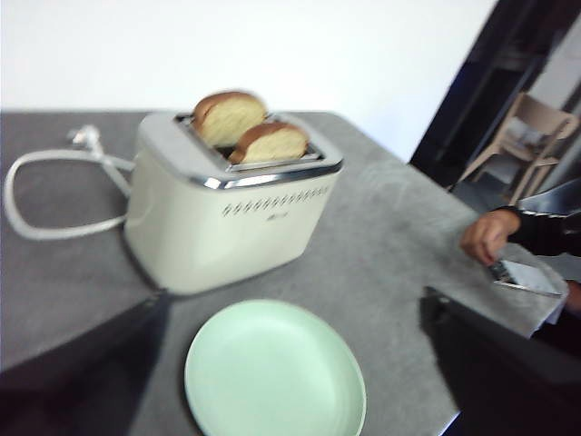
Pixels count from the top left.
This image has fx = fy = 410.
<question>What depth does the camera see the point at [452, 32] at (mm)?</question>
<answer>Estimated at 1415 millimetres.</answer>
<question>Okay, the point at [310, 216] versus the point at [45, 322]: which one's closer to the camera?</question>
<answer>The point at [45, 322], I think.</answer>
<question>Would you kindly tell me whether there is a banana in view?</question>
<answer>No, there isn't.</answer>
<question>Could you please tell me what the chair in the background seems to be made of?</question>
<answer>It seems to be wood.</answer>
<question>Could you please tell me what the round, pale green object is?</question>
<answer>A plate.</answer>
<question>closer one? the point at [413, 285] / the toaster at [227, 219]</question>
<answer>The toaster at [227, 219] is nearer.</answer>
